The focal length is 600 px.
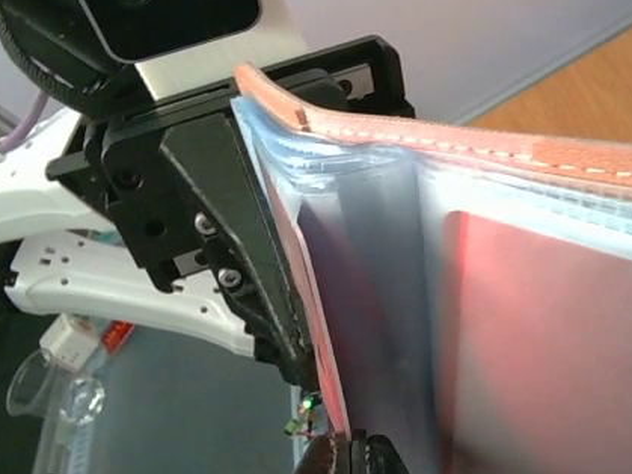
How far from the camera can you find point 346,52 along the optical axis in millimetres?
195

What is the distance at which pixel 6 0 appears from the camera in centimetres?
22.3

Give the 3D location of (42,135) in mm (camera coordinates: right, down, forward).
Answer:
(-151, -56, 337)

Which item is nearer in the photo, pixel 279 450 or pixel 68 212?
pixel 68 212

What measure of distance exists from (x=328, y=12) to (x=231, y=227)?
0.54 m

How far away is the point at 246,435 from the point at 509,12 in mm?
534

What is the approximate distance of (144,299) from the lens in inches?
17.95

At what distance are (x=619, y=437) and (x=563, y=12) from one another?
0.67m

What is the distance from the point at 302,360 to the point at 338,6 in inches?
22.13

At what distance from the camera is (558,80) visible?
2.005ft

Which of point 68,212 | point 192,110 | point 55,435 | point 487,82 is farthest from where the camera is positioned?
point 55,435

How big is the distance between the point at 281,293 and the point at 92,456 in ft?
2.43

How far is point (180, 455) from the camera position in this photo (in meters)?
0.67

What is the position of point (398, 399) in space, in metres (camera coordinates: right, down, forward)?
(0.017, 0.033, 0.117)

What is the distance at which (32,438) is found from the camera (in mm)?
869

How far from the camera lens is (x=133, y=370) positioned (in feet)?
2.65

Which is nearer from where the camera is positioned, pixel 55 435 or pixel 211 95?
pixel 211 95

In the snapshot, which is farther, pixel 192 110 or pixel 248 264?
pixel 192 110

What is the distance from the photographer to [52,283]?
451mm

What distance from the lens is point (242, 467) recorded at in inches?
23.62

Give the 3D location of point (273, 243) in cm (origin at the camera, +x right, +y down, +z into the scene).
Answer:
(-1.0, 0.2, 14.1)

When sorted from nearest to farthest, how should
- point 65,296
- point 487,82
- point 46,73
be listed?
point 46,73 → point 65,296 → point 487,82

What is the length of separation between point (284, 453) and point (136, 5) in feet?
1.66
